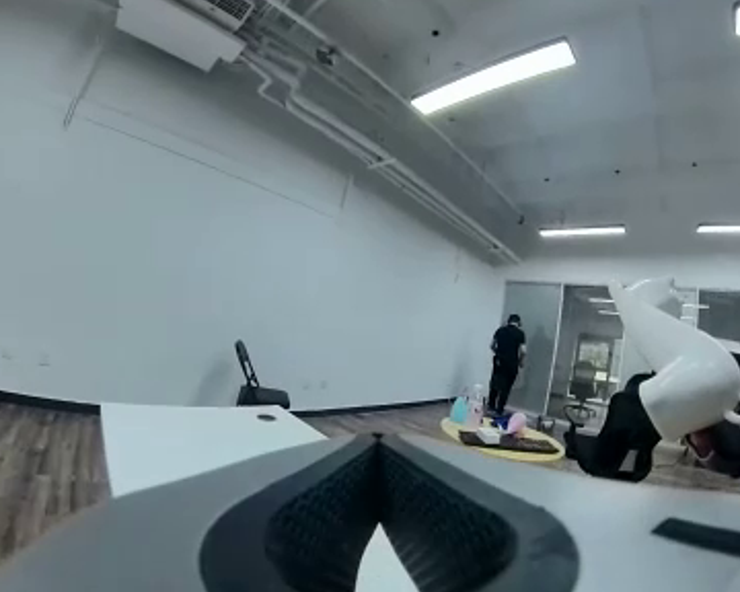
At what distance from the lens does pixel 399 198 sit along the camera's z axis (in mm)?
3925

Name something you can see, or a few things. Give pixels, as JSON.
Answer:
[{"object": "soap dish", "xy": [679, 379]}]

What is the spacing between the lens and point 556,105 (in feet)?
8.952

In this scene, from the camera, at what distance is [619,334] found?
415.6 cm

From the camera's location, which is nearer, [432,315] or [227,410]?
[227,410]

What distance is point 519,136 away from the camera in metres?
3.419

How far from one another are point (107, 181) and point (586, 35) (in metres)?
3.994

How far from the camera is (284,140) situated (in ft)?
9.174

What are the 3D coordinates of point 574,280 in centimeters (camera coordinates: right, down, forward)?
(353.3, -23.9, 477.0)

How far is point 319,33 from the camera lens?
67.35 inches

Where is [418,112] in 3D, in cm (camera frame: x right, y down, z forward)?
(40.4, -155.6, 235.3)

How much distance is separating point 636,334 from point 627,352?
17.483ft

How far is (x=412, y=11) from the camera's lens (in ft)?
6.505

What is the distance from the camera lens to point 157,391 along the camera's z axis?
218.9cm

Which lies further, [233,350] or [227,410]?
[233,350]

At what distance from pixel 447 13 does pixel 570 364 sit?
5185 millimetres

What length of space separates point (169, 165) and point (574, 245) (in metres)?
5.923
